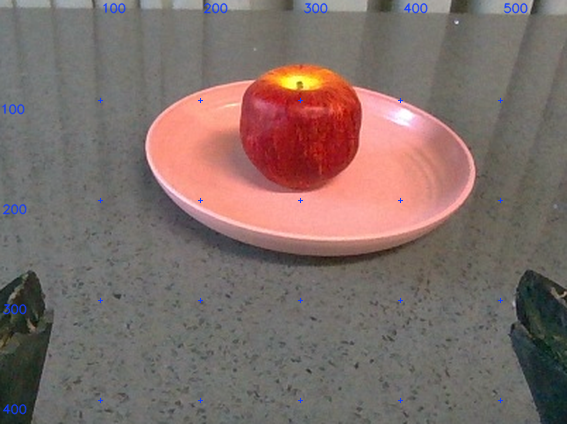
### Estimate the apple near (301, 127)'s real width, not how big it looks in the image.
around 6.8 centimeters

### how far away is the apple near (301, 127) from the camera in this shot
around 30.3 centimeters

